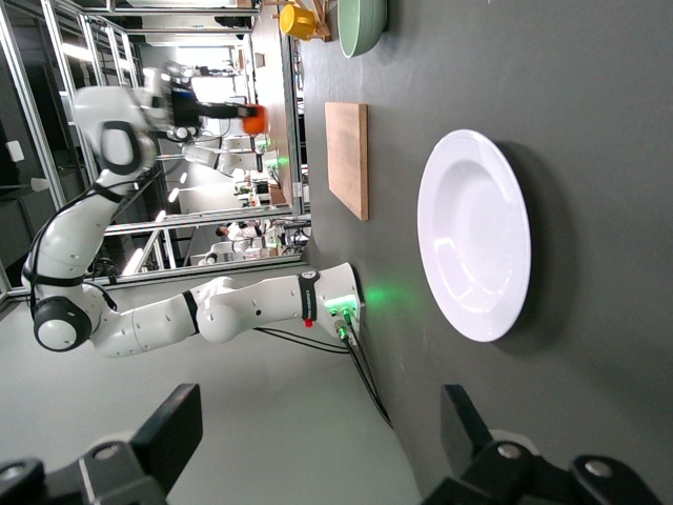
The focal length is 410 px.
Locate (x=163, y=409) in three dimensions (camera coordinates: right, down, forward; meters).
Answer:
(-0.057, 0.051, 0.131)

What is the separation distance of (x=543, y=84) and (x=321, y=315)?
777mm

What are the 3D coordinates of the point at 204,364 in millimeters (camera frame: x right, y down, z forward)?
(-368, 301, 1101)

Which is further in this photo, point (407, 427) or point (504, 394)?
point (407, 427)

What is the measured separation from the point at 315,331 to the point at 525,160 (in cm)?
92.2

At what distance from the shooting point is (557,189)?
33.2cm

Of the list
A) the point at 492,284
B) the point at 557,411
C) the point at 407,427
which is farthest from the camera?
the point at 407,427

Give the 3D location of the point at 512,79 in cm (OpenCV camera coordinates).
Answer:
(15.8, -16.0, 37.0)

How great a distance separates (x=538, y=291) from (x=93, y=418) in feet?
3.343

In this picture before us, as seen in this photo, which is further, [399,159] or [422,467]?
[422,467]

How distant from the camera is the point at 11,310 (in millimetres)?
1441

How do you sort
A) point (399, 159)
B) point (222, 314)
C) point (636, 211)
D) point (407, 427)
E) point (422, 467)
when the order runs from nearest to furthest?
point (636, 211) < point (399, 159) < point (422, 467) < point (407, 427) < point (222, 314)

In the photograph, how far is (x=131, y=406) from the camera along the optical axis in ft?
3.186

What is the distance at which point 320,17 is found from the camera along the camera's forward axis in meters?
1.004

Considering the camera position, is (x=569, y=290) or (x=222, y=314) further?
(x=222, y=314)

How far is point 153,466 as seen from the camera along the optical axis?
0.116 m

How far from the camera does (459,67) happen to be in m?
0.454

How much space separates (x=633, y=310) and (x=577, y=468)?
0.230 metres

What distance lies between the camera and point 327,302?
3.298ft

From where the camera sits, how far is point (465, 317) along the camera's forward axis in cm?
45.0

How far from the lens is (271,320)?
990 mm

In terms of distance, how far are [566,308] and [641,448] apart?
0.356 ft

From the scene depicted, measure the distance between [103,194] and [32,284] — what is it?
22.5 cm
